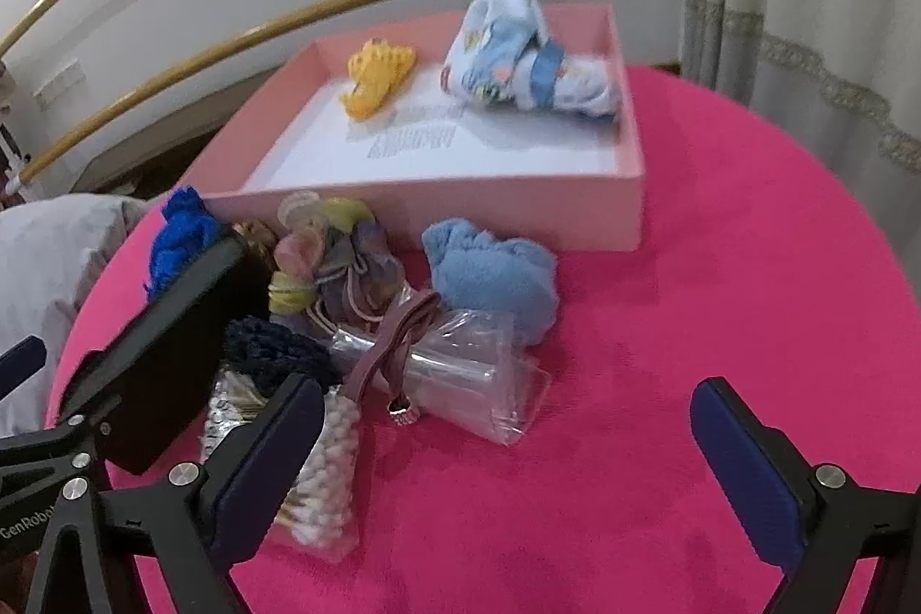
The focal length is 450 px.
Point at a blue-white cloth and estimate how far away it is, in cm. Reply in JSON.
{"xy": [477, 271], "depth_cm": 15.7}
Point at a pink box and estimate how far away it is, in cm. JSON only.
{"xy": [554, 179], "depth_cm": 17.6}
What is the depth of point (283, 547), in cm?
13.0
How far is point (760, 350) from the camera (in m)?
0.16
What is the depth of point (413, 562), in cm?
12.6
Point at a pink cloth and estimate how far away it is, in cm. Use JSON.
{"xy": [578, 577], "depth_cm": 11.7}
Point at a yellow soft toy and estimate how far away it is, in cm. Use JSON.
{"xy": [381, 68], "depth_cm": 32.1}
